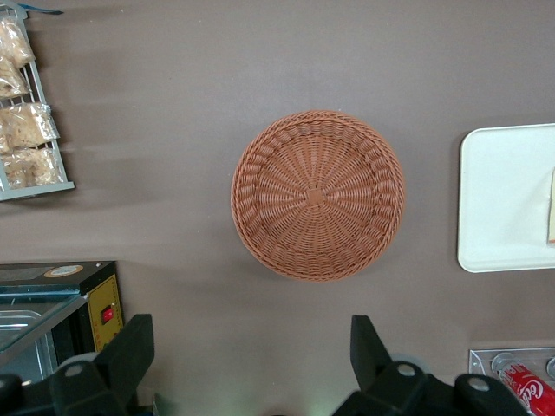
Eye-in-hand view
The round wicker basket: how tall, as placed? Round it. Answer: It stands 0.06 m high.
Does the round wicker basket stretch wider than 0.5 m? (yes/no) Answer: no
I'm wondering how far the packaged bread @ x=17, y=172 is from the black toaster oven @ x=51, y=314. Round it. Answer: The distance is about 0.27 m.
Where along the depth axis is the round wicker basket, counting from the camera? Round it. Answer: 0.61 m or so.
